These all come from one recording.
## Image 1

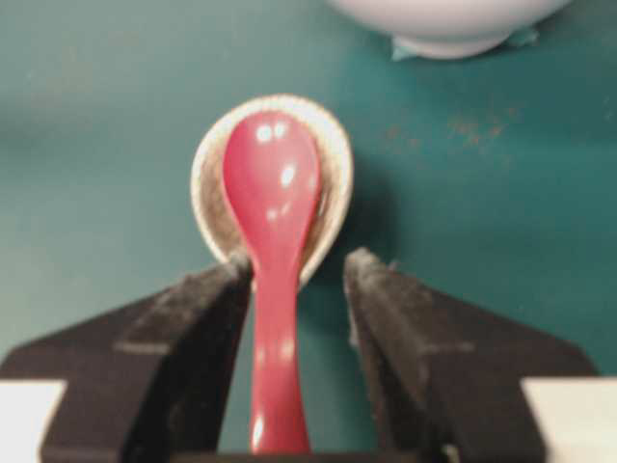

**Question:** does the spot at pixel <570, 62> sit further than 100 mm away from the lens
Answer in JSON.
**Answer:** {"estimate": true}

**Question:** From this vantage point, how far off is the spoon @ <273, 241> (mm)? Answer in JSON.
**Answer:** {"estimate_mm": 223}

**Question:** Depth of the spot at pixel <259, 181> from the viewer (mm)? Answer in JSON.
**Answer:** {"estimate_mm": 243}

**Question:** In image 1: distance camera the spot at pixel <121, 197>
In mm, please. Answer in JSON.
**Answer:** {"estimate_mm": 289}

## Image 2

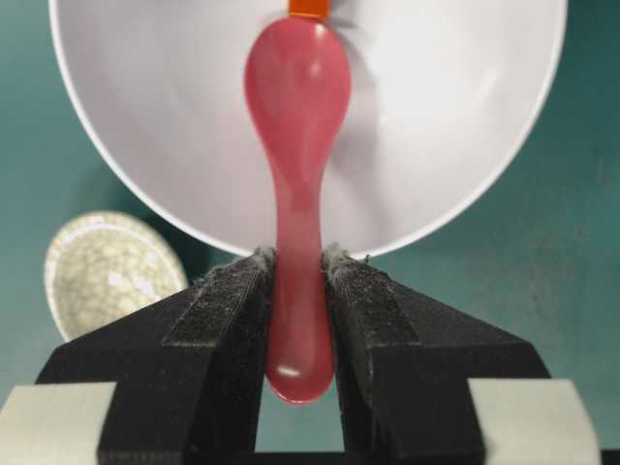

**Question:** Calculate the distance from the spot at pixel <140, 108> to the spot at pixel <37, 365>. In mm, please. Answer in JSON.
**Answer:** {"estimate_mm": 163}

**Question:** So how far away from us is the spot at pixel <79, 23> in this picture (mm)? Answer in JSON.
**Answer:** {"estimate_mm": 201}

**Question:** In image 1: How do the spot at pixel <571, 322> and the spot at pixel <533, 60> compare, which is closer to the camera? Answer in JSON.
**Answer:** {"estimate": "spot at pixel <571, 322>"}

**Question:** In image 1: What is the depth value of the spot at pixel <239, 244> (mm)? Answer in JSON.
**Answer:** {"estimate_mm": 242}

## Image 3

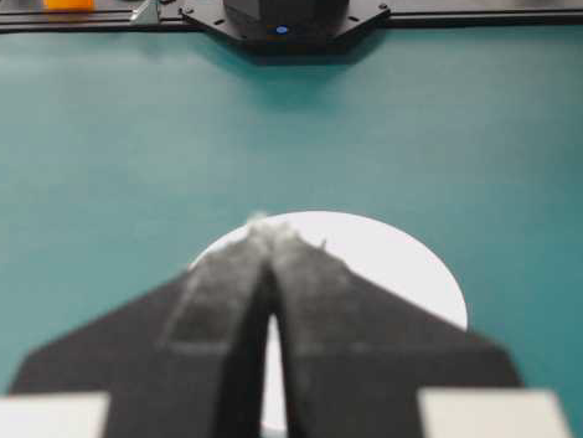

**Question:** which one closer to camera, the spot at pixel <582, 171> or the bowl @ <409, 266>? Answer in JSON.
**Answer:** {"estimate": "bowl @ <409, 266>"}

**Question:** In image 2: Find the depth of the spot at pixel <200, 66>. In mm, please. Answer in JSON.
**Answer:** {"estimate_mm": 240}

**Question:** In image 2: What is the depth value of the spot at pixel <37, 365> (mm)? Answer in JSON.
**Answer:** {"estimate_mm": 314}

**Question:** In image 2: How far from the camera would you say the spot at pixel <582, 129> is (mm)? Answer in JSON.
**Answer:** {"estimate_mm": 252}

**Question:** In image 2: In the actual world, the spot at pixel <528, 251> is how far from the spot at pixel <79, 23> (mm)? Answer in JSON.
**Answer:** {"estimate_mm": 194}

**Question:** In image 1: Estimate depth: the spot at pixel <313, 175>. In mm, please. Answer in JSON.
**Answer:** {"estimate_mm": 240}

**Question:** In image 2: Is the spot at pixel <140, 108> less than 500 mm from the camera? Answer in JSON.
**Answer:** {"estimate": true}

